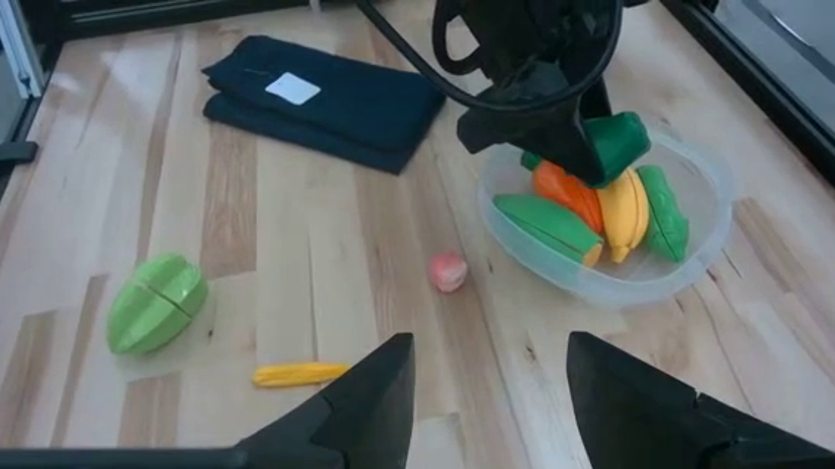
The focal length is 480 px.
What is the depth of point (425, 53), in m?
0.542
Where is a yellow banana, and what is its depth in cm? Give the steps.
Location: (624, 201)
Edge pixels: (603, 219), (648, 210)
Size in the image = sqrt((648 - 603)**2 + (219 - 210)**2) = 46 px
Real size ~ 3.3 cm
Depth = focal length * real size / size in the image = 480 * 3.3 / 46 = 34.4 cm
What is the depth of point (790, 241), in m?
0.382
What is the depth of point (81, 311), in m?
0.365
